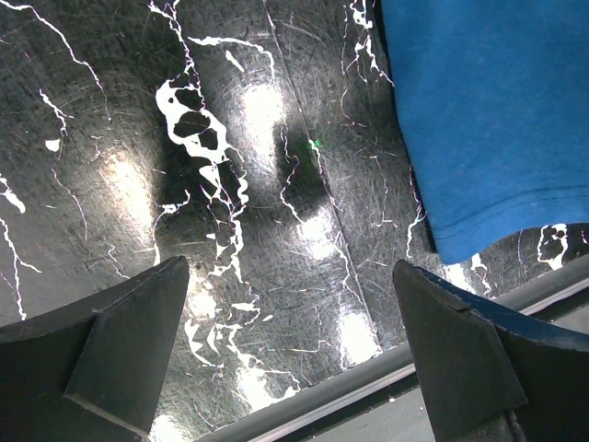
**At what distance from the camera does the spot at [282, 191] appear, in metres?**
0.191m.

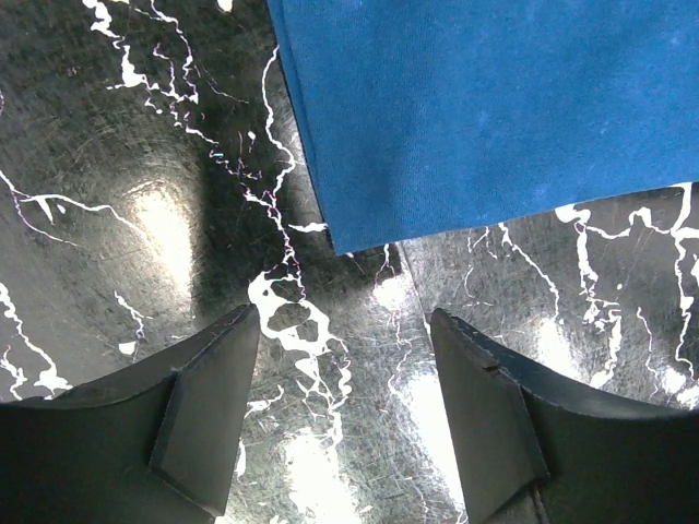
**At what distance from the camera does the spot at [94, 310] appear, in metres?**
0.155m.

